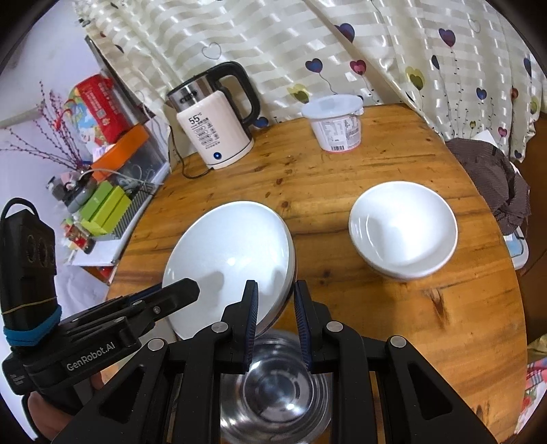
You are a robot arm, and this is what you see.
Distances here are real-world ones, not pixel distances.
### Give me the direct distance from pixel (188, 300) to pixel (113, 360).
7.8 centimetres.

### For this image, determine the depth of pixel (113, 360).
6.5 centimetres.

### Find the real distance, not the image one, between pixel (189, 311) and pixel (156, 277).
24.8 centimetres.

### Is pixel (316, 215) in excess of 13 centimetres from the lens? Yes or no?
Yes.

